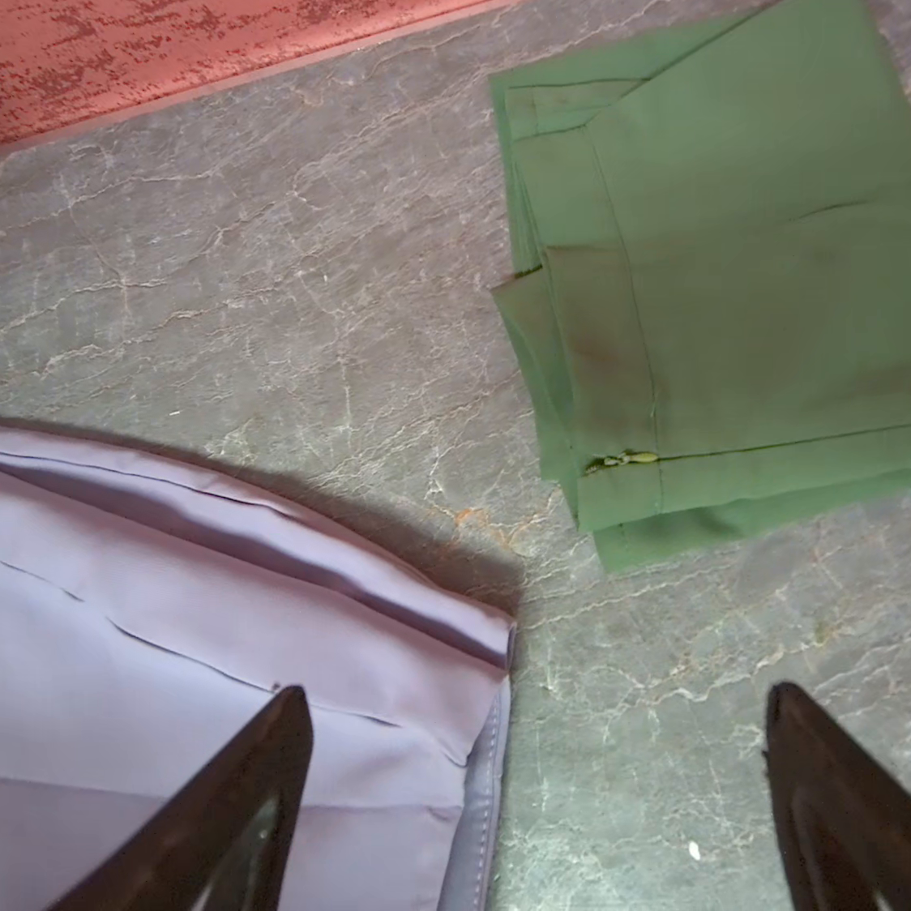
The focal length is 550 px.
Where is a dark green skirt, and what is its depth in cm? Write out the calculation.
Position in the image: (773, 290)
Edges: (688, 24), (818, 512)
Apparent size = sqrt((818 - 688)^2 + (512 - 24)^2) = 505 px
True size: about 24.0 cm
Distance from the camera = focal length * true size / apparent size = 550 * 24.0 / 505 = 26.1 cm
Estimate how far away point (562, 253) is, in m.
0.265
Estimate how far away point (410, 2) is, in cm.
36.9
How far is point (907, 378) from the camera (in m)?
0.222
